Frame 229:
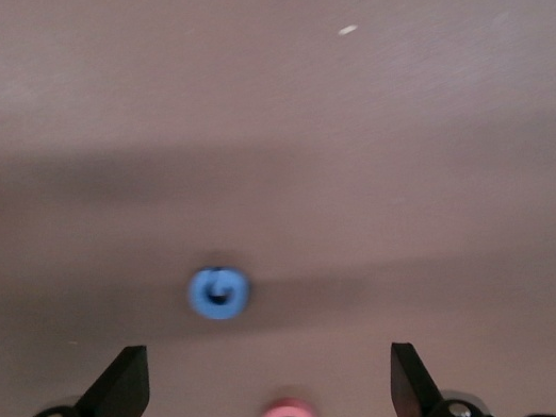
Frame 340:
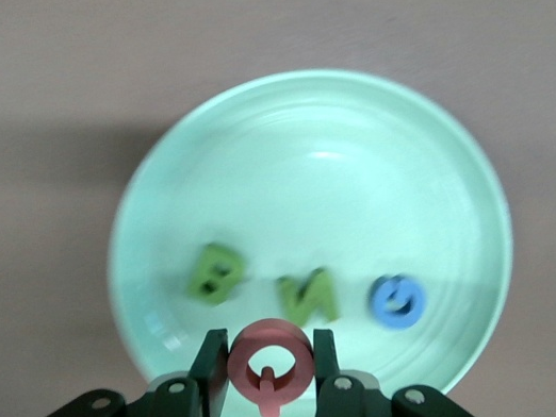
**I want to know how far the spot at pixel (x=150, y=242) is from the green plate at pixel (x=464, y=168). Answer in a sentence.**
Measured point to point, the spot at pixel (x=150, y=242) and the green plate at pixel (x=464, y=168) are 16.2 centimetres apart.

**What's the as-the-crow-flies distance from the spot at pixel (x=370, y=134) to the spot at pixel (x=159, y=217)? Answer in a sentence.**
The actual distance between the spot at pixel (x=370, y=134) and the spot at pixel (x=159, y=217) is close to 11.3 centimetres.

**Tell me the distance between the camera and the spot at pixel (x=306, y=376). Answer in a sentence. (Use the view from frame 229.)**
The picture puts the spot at pixel (x=306, y=376) at a depth of 26.0 centimetres.

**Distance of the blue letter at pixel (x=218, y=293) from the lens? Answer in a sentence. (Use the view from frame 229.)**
Measured from the camera, the blue letter at pixel (x=218, y=293) is 24.1 centimetres away.

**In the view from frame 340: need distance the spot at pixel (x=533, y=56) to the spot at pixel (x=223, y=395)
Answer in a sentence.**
As the crow flies, the spot at pixel (x=533, y=56) to the spot at pixel (x=223, y=395) is 22.2 centimetres.

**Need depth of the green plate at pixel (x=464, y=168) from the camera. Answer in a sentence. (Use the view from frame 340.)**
From the lens, the green plate at pixel (x=464, y=168) is about 20.3 centimetres away.

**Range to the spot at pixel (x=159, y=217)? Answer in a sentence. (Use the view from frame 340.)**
The spot at pixel (x=159, y=217) lies at roughly 20.7 centimetres from the camera.

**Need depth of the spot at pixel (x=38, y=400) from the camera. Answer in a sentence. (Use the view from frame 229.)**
The picture puts the spot at pixel (x=38, y=400) at a depth of 26.7 centimetres.

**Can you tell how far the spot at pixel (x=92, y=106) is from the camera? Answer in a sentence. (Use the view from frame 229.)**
From the lens, the spot at pixel (x=92, y=106) is about 22.6 centimetres away.

